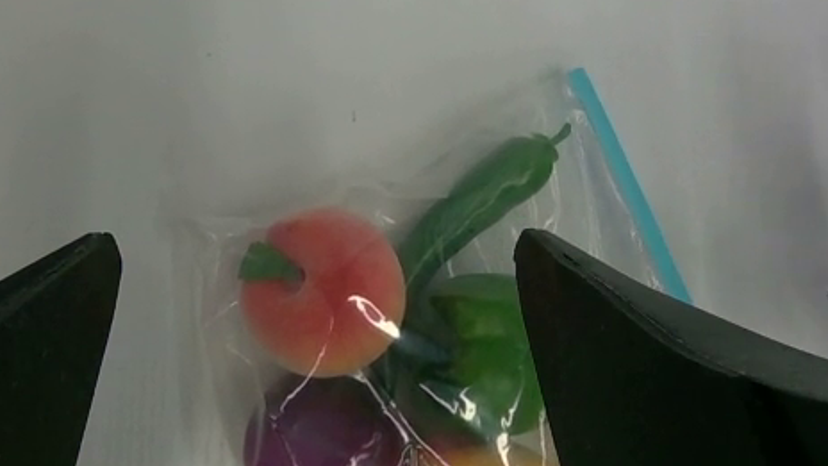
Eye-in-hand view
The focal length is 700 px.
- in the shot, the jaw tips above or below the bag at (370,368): above
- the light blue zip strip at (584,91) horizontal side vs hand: right
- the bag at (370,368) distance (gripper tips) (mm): 181
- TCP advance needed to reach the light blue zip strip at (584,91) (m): 0.221
